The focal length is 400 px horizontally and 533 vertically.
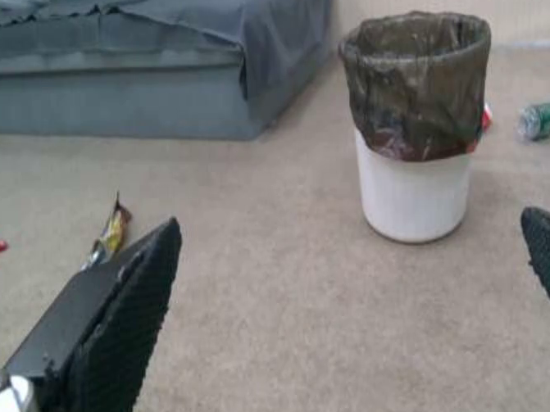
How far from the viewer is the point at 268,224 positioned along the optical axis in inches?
31.59

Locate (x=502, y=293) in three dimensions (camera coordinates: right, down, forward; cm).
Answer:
(32.3, 9.4, 53.8)

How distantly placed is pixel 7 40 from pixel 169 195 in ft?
2.599

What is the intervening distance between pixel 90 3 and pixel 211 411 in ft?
3.543

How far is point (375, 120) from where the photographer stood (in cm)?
60.9

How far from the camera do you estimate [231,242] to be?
773 millimetres

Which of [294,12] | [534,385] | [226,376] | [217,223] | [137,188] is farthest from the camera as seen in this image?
[294,12]

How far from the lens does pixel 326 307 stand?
1.932 ft

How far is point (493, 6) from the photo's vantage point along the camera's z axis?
56.13 inches

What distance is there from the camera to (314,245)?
71.9 centimetres

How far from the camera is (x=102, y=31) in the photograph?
1163 millimetres

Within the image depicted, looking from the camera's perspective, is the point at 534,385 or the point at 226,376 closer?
the point at 534,385

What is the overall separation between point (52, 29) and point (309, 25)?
77.1 cm

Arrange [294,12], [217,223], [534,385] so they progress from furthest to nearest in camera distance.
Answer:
[294,12]
[217,223]
[534,385]

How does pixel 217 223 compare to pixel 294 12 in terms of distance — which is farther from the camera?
pixel 294 12

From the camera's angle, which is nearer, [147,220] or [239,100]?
[147,220]

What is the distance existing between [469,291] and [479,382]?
129 millimetres

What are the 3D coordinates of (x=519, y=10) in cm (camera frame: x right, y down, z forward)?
(90.1, -54.4, 139.6)

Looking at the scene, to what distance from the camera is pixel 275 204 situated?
862mm

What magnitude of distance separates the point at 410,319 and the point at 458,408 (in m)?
0.119

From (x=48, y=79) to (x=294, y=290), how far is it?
3.695 feet

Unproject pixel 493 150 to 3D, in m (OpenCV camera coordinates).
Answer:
(0.495, -0.094, 0.864)

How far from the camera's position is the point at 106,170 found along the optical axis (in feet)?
3.684
